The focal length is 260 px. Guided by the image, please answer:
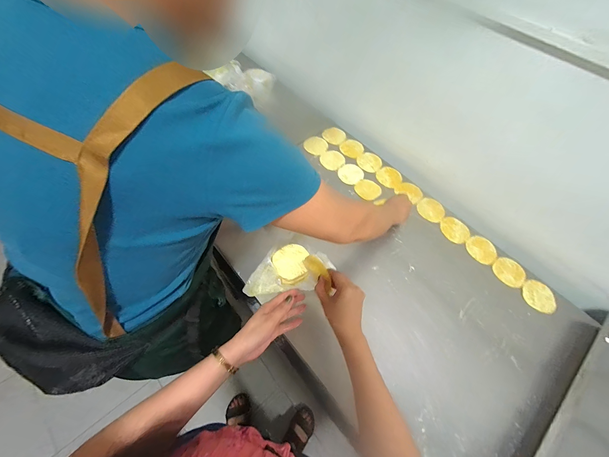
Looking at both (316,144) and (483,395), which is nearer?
(483,395)

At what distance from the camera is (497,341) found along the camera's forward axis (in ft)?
1.949

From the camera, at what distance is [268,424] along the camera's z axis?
1.087m

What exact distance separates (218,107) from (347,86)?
3.214ft

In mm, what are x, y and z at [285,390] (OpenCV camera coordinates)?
(-92, 774, 1226)

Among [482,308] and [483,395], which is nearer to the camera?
[483,395]

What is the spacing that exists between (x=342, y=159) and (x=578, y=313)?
2.395 feet

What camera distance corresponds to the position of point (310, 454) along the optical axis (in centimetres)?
101.3

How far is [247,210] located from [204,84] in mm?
137

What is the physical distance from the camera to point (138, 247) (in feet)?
0.927

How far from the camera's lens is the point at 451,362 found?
566mm

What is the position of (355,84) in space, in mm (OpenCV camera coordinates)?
(208, -589, 1054)

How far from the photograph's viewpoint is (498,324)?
61.6cm

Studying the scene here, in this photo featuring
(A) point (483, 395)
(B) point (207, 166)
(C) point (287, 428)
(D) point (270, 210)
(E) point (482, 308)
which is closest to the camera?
(B) point (207, 166)

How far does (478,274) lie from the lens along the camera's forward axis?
680 millimetres

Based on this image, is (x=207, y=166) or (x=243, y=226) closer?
(x=207, y=166)

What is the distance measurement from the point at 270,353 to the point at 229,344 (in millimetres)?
1010

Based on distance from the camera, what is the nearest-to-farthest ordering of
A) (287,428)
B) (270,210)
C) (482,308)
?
(270,210) < (482,308) < (287,428)

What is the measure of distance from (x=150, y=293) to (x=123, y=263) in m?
0.081

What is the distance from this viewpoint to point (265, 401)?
1.140 m

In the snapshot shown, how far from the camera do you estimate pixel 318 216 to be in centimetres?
36.3

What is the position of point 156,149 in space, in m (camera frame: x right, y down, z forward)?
(-0.132, -0.070, 0.229)

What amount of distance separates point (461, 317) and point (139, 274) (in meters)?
0.678
